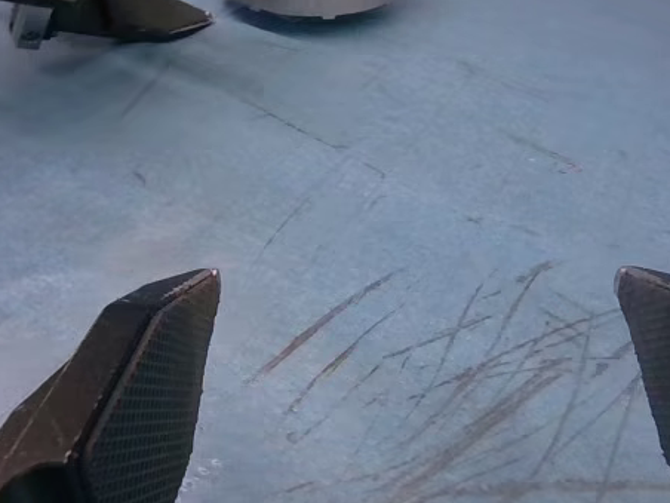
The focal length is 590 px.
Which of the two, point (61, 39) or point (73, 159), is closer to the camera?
point (73, 159)

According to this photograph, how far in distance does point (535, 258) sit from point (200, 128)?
0.127 meters

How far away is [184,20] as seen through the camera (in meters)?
0.275

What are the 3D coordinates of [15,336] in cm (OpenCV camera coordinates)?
(-8.0, 2.1, 15.0)

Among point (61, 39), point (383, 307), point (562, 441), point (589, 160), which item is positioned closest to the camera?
point (562, 441)

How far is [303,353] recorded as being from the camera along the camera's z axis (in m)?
0.150

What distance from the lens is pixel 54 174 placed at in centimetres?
19.4

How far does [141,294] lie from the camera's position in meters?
0.085

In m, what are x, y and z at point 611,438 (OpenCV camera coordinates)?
(0.065, 0.044, 0.137)

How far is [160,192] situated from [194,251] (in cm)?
3.0

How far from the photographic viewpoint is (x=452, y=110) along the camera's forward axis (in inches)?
9.24

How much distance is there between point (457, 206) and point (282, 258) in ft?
0.199

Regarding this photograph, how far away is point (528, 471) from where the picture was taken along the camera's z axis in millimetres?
131

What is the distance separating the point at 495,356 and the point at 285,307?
0.185ft

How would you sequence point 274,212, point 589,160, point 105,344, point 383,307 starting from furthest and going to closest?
1. point 589,160
2. point 274,212
3. point 383,307
4. point 105,344

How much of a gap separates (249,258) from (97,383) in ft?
0.342

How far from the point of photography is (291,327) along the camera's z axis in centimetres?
15.6

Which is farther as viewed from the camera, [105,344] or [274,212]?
[274,212]

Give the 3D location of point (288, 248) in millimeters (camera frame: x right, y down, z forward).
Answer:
(-14, -1, 175)

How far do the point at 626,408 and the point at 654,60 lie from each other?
0.215m

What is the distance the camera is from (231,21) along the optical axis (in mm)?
290

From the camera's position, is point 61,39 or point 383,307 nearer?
point 383,307

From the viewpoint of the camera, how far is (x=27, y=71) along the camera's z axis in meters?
0.242
